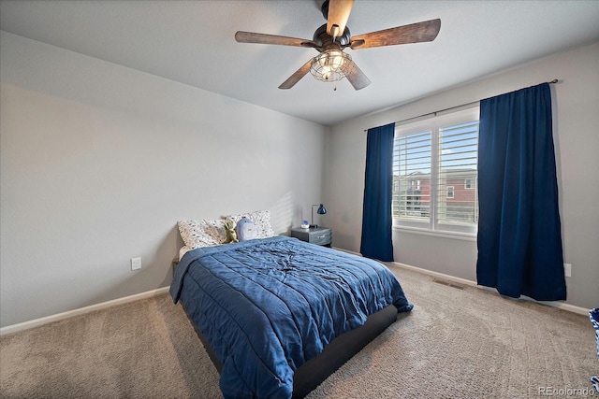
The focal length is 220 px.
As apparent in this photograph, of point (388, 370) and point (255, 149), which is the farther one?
point (255, 149)

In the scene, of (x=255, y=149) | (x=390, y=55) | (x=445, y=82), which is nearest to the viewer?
(x=390, y=55)

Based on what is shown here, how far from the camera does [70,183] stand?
2059mm

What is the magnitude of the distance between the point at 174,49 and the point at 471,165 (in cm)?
351

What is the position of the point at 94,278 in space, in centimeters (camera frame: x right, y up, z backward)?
(-205, -80, -218)

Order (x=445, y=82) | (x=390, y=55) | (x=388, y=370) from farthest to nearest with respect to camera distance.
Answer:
(x=445, y=82) > (x=390, y=55) > (x=388, y=370)

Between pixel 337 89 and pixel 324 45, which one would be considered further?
pixel 337 89

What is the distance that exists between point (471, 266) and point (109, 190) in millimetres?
4200

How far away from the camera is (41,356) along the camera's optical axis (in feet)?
5.07

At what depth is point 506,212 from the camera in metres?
2.35

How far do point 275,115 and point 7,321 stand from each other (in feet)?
11.9

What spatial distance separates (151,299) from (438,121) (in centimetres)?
420

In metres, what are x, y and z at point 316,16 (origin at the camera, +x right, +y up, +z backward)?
(0.13, 1.39, -1.64)

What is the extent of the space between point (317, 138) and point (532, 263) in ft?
11.1

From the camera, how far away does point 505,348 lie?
5.26ft

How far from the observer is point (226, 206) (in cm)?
305

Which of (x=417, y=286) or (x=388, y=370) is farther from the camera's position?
(x=417, y=286)

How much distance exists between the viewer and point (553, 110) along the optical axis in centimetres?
216

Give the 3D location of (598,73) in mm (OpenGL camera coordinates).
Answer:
(2687, 1135, -1950)

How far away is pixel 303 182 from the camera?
4035mm

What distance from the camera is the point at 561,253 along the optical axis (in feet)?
6.89

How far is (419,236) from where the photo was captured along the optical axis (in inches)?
124

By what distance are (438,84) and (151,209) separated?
12.3 feet
